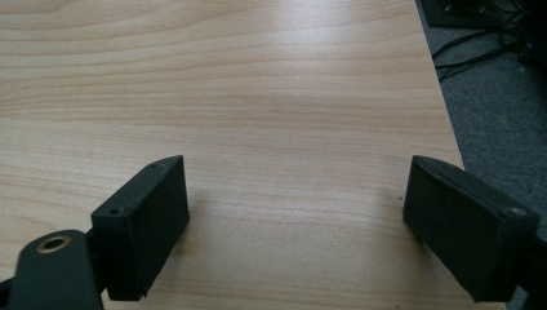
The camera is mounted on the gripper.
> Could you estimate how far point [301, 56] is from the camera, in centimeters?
Point [301, 56] appears at a camera distance of 14.2 cm.
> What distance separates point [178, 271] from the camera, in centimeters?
The distance from the camera to point [178, 271] is 9.4 cm.
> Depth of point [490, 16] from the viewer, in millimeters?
The camera is separated from point [490, 16] by 1191 mm.
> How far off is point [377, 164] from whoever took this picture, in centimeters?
The z-distance from the camera to point [377, 164] is 11.3 cm.
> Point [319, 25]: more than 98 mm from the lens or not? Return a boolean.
true
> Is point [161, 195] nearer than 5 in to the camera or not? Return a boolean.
true
